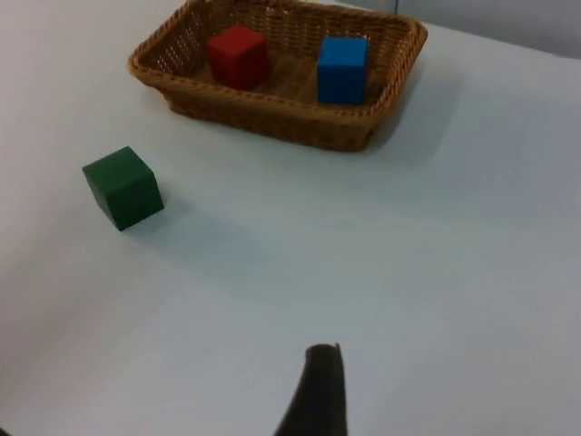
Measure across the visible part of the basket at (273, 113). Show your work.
Physical size ≈ 29.6 cm
Edges: (139, 46), (402, 89)
Size in pixels = sqrt((402 - 139)^2 + (89 - 46)^2) = 266 px
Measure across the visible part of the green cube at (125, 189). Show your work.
Physical size ≈ 6.7 cm
Edges: (109, 156), (141, 220)
Size in pixels = sqrt((141 - 109)^2 + (220 - 156)^2) = 72 px
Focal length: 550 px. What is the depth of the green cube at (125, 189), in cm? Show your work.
Depth = focal length * physical size / size in pixels = 550 * 6.7 / 72 = 51.2 cm
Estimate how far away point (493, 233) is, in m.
0.500
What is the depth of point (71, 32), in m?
0.776
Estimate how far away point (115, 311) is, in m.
0.468
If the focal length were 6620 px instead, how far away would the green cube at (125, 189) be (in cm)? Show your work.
Depth = focal length * physical size / size in pixels = 6620 * 6.7 / 72 = 616.0 cm
